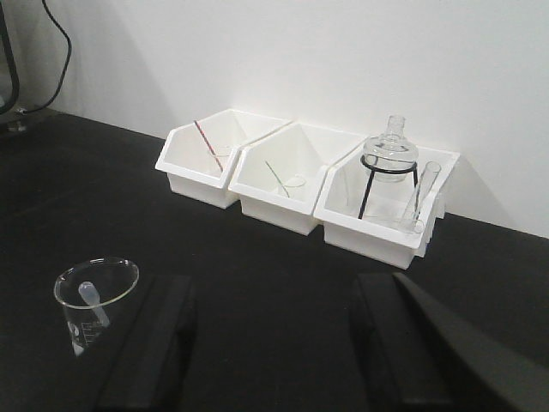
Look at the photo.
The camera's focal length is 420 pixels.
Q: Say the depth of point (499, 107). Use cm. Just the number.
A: 65.3
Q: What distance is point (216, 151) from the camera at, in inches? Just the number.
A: 33.7
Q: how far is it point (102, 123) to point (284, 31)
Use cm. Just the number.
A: 61.0
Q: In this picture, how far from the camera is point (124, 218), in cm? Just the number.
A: 71.3
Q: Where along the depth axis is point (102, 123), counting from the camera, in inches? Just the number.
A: 44.9
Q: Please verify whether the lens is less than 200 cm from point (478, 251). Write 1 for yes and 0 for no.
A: 1
